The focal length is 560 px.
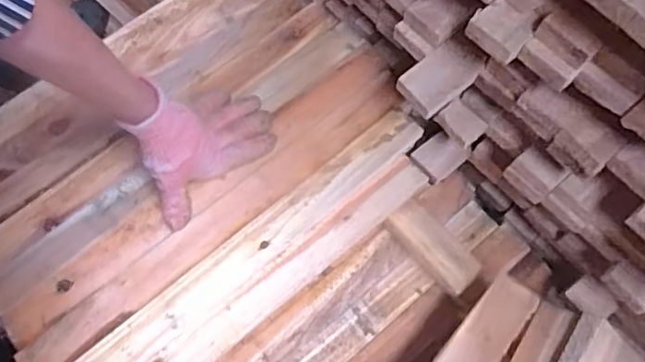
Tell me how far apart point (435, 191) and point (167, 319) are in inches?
13.69

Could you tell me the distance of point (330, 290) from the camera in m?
0.64

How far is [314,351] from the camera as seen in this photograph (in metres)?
0.61

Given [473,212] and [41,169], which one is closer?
[41,169]

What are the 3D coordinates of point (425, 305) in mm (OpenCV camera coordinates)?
(111, 135, 631)

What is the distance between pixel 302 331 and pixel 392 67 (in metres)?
0.32

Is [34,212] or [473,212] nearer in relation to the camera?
[34,212]

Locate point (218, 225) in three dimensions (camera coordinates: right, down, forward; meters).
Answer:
(-0.109, 0.046, 0.576)

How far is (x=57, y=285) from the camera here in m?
0.55

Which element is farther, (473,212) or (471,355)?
(473,212)

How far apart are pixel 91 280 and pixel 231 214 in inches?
6.21

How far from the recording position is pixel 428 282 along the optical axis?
0.64 meters

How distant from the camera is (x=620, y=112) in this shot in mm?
430

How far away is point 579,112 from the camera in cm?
47.6

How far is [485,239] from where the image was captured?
67.1 centimetres

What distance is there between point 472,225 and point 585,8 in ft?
1.01

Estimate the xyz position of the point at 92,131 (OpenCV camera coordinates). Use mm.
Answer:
(-258, -55, 605)

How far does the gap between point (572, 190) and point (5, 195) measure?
56.9 centimetres

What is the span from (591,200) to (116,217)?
460 mm

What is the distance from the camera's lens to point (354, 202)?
1.986 feet

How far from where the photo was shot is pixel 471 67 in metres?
0.51
